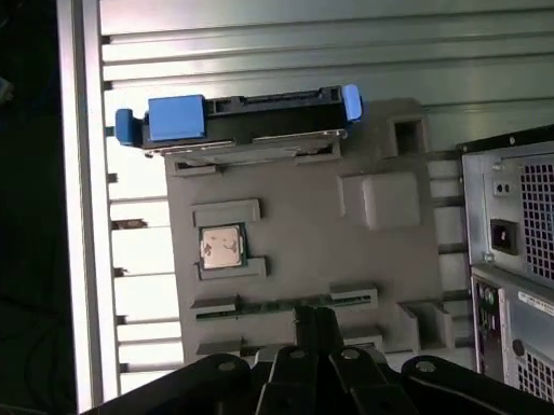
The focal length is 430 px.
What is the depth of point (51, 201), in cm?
114.6
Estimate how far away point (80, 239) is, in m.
0.356
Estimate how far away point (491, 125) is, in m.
0.365
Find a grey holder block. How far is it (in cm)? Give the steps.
Location: (229, 212)
Endpoints: (193, 216), (259, 210)
Size in pixels = sqrt((259 - 193)^2 + (216 - 210)^2) = 66 px
True size ≈ 5.4 cm
Depth = focal length * true size / size in pixels = 430 * 5.4 / 66 = 35.2 cm
